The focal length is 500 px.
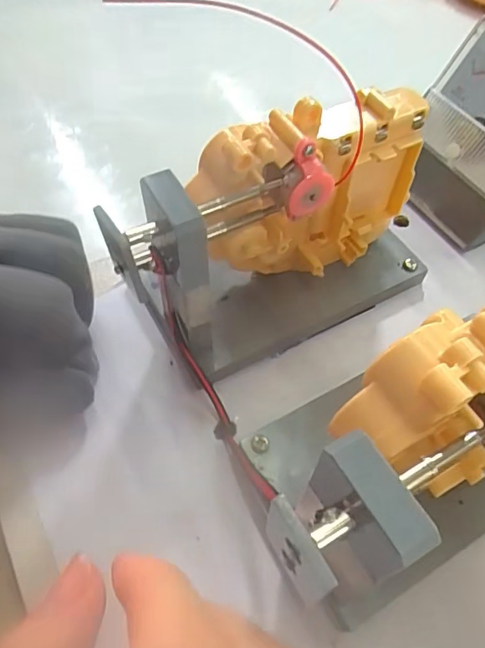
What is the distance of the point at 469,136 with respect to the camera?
9.26 inches

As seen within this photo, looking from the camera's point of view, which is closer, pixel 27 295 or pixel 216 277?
pixel 27 295

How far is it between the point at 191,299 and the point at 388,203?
10.4 centimetres

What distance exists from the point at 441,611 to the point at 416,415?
8.4 centimetres

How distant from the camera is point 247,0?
576 mm

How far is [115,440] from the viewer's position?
19.7cm

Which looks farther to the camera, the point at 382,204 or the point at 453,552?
the point at 382,204

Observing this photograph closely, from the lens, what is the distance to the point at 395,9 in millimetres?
551

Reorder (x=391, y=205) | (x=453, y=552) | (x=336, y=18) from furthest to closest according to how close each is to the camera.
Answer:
(x=336, y=18), (x=391, y=205), (x=453, y=552)

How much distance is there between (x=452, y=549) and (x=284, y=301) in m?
0.11

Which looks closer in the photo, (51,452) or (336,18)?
(51,452)

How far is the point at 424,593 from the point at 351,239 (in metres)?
0.14

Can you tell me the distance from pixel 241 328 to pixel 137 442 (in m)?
0.06

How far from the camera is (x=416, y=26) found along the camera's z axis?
1.816 feet

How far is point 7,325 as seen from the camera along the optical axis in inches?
7.16

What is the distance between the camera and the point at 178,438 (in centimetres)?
19.8

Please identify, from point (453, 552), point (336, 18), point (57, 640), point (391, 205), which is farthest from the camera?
point (336, 18)

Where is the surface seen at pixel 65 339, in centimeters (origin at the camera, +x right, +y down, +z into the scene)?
(-6.6, 0.6, 18.8)

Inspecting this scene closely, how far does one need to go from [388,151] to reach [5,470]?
0.18 metres

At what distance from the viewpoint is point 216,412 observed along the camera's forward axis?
0.20m

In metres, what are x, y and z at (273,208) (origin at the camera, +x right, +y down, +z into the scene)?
(0.011, -0.041, 0.178)

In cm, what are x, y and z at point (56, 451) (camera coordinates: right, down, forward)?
(-7.1, 4.8, 19.1)

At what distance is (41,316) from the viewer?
183mm
